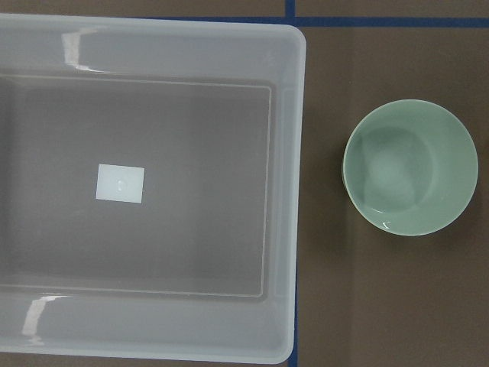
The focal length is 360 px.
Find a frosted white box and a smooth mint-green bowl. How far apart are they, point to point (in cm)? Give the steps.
Frosted white box: at (119, 183), depth ≈ 34.9 cm
Smooth mint-green bowl: at (411, 167), depth ≈ 35.4 cm
Offset in the image plane ≈ 28.9 cm
Depth offset = 35.4 − 34.9 = 0.5 cm
Total distance = √(offset in the image plane² + depth offset²) = √(28.9² + 0.5²) = 28.9 cm
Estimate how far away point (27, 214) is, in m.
0.345
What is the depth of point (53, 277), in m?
0.348
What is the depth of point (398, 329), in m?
0.350
